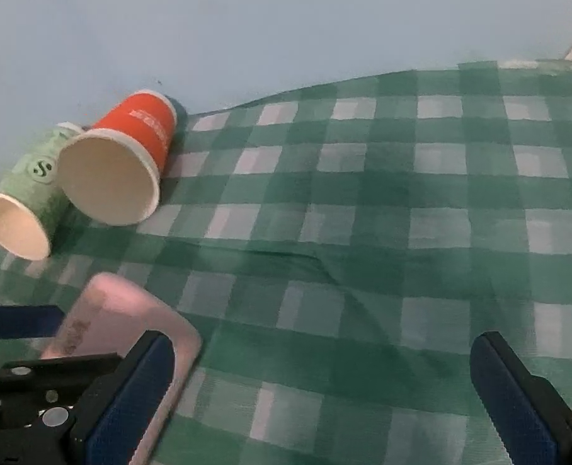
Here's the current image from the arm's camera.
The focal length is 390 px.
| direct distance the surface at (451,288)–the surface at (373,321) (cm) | 4.4 |
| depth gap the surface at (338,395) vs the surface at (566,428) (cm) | 11.8 |
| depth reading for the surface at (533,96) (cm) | 24.6 |
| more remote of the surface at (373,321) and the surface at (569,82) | surface at (569,82) |
